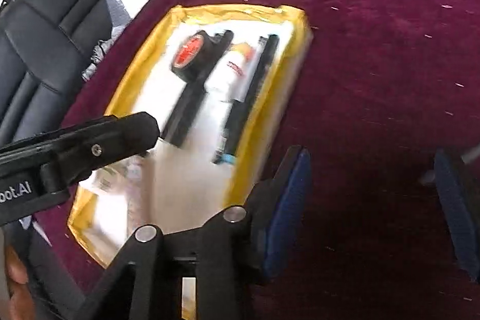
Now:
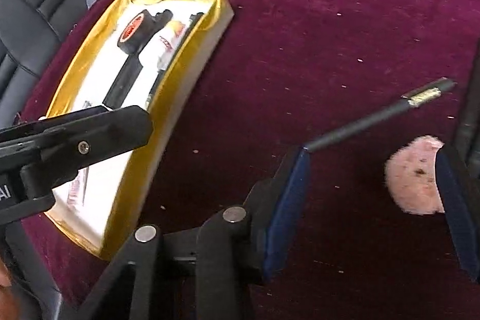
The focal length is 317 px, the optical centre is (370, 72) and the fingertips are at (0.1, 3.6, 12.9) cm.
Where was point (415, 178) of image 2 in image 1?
out of view
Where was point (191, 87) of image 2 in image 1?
[279, 120]
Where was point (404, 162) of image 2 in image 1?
out of view
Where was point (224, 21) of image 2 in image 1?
[305, 44]
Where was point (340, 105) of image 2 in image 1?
[446, 133]
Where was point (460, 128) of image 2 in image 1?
out of view
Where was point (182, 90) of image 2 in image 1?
[271, 123]
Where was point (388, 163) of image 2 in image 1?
out of view
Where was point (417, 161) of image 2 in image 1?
out of view
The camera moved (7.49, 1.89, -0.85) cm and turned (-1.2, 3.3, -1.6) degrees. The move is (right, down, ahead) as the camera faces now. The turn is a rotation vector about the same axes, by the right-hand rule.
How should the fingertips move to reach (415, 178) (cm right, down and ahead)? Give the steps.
Same point in image 1: out of view, so can't triangulate
Estimated depth ≈ 20.4 cm
Right of the camera ≈ 3.0 cm
Down from the camera ≈ 7.1 cm
Offset = (right, down, depth) - fingertips = (3.0, 7.1, 20.4) - (0.1, 3.6, 12.9) = (2.9, 3.5, 7.5) cm
Would the fingertips close on that exact spot? no
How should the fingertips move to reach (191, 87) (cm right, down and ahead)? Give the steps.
Same point in image 1: (279, 120)
Lens distortion: too large to triangulate
Estimated depth ≈ 27.2 cm
Right of the camera ≈ -17.4 cm
Down from the camera ≈ 1.5 cm
Offset = (right, down, depth) - fingertips = (-17.4, 1.5, 27.2) - (0.1, 3.6, 12.9) = (-17.5, -2.1, 14.3) cm
Would the fingertips close on that exact spot? no
